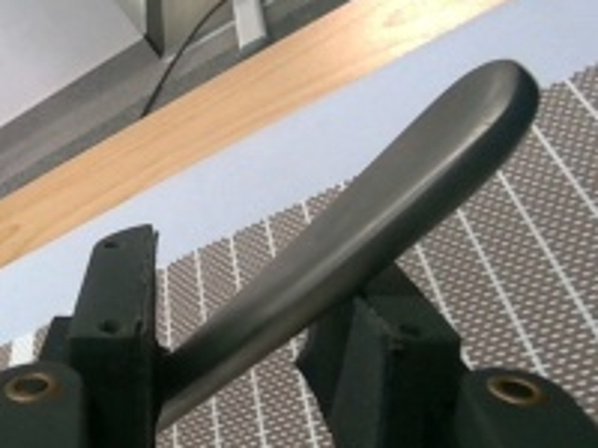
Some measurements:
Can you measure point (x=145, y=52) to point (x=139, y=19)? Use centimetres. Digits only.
8.4
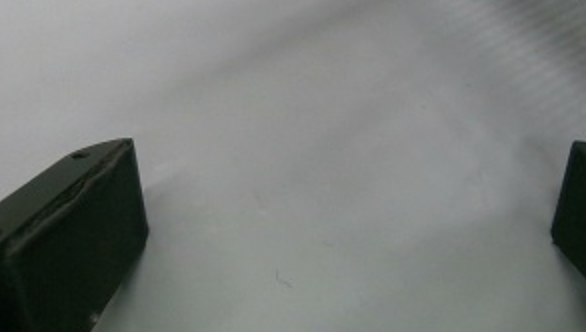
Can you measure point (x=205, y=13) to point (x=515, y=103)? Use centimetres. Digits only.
11.1
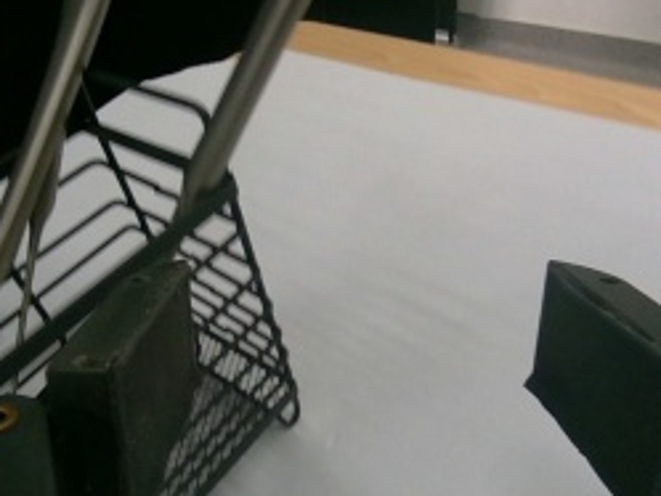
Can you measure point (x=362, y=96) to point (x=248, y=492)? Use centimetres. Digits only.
31.1
